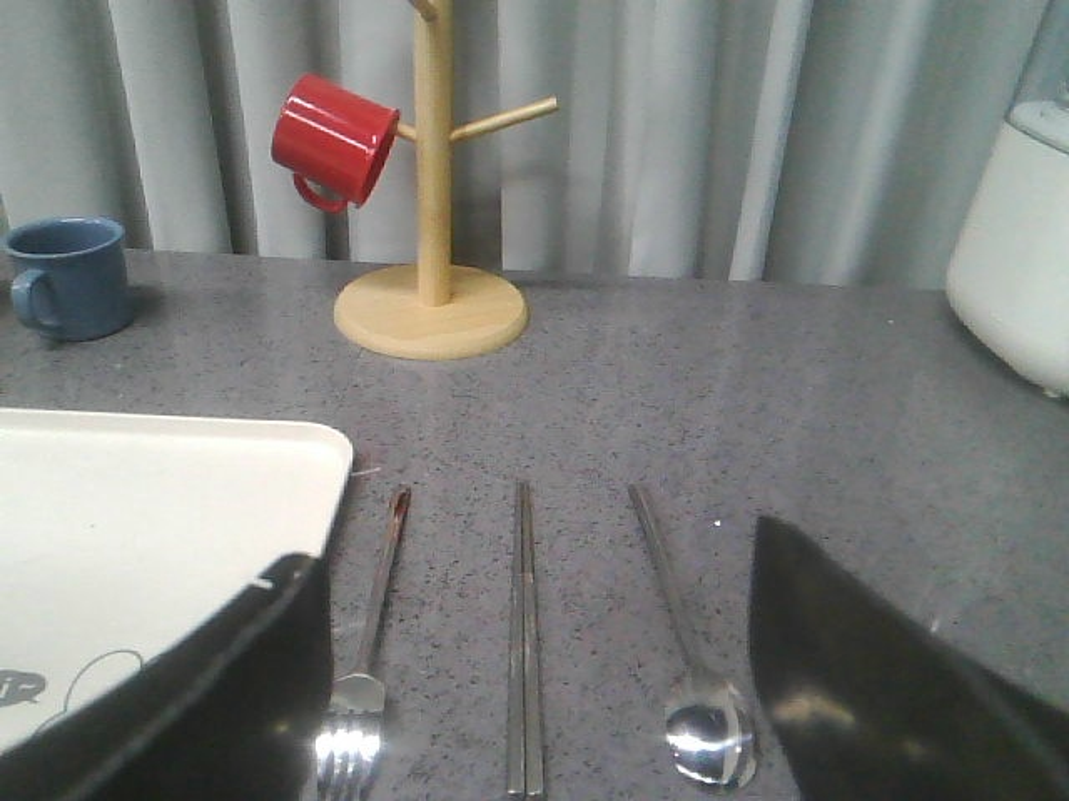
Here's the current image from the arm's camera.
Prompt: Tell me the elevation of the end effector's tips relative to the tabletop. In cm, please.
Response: 21 cm

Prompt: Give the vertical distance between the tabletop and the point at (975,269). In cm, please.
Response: 6 cm

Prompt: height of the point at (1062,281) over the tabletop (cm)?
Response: 9 cm

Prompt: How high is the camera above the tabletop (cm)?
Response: 29 cm

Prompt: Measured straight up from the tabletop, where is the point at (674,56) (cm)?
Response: 18 cm

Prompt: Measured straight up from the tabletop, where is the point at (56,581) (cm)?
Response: 0 cm

